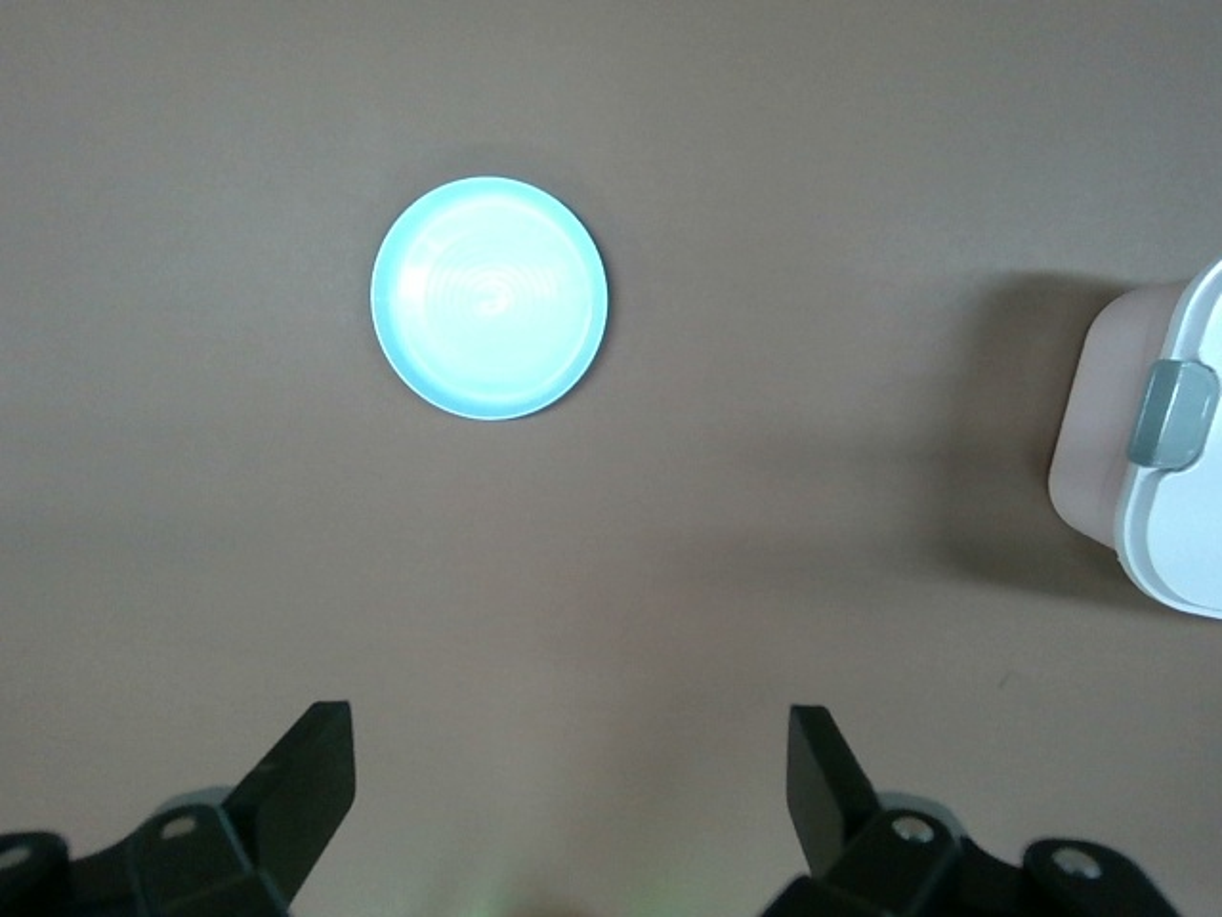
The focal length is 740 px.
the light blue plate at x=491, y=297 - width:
18.5 cm
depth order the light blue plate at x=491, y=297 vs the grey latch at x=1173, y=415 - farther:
the light blue plate
